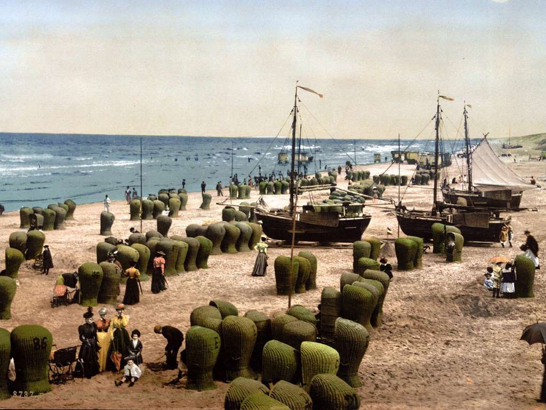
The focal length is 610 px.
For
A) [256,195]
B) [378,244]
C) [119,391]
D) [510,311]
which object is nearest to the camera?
[119,391]

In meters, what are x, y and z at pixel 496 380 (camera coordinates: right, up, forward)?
(4.82, -3.78, 13.15)

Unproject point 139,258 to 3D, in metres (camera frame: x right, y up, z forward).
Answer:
(-4.70, -1.88, 21.52)

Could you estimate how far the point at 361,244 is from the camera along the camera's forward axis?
75.9ft

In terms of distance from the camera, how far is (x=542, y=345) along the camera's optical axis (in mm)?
14622

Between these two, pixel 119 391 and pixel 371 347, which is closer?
pixel 119 391

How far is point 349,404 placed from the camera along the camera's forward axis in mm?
10171

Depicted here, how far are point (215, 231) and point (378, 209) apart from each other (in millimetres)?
19811

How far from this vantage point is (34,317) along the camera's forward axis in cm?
1727

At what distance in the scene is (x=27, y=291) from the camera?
19863 millimetres

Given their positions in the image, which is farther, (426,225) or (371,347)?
(426,225)

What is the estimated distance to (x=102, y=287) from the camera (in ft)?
60.9

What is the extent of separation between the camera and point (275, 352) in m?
12.0

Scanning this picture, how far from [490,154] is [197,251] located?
3186cm

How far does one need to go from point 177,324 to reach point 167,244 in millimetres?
5623

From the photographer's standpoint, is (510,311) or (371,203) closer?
(510,311)

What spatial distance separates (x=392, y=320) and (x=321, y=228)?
12.2 metres

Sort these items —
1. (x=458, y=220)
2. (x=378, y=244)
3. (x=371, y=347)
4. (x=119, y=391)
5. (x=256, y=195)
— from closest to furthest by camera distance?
(x=119, y=391) < (x=371, y=347) < (x=378, y=244) < (x=458, y=220) < (x=256, y=195)

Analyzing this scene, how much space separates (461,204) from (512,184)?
9431 millimetres

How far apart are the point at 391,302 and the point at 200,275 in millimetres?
7343

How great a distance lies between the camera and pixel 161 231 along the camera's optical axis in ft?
98.2

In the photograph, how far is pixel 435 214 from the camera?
31.3 meters

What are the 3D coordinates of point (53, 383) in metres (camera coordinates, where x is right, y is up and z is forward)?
(-4.50, -3.66, 12.51)
